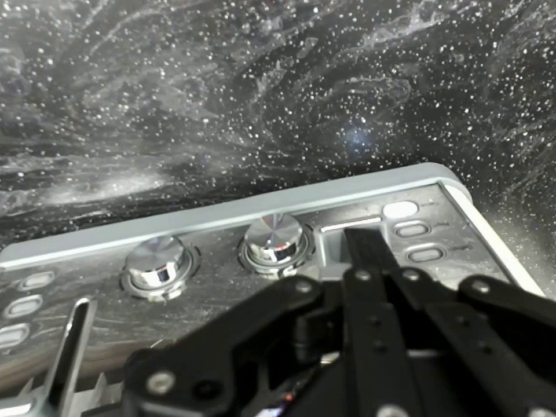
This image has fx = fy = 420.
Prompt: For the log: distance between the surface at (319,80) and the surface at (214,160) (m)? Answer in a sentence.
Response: Between the surface at (319,80) and the surface at (214,160), the distance is 0.070 m.

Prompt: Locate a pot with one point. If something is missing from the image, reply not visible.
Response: not visible

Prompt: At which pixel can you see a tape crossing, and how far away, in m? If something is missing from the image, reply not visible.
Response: not visible

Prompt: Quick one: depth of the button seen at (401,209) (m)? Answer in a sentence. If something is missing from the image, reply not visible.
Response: The button seen at (401,209) lies at roughly 0.215 m from the camera.

